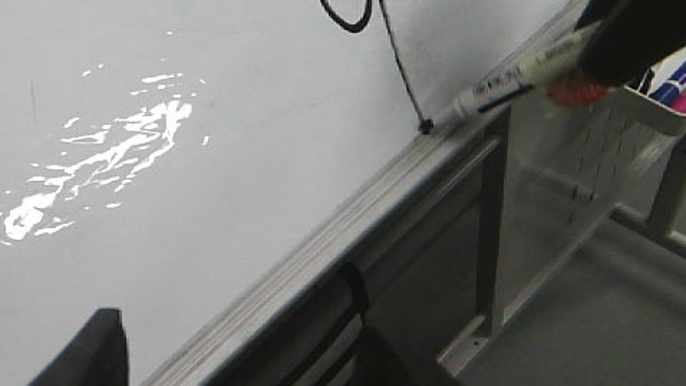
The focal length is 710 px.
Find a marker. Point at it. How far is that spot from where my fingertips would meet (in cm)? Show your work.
Where the fingertips would meet: pixel (238, 360), depth ≈ 11.6 cm
Marker: pixel (550, 62), depth ≈ 31.6 cm
Ahead = object depth - fingertip depth = 31.6 - 11.6 = 20.0 cm
Right of the fingertips ≈ 13.8 cm
Down from the fingertips ≈ -7.6 cm
Total distance = √(ahead² + right² + down²) = √(20.0² + 13.8² + (-7.6)²) = 25.5 cm
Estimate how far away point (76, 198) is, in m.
0.30
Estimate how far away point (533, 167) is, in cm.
57.9
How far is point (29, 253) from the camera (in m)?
0.28
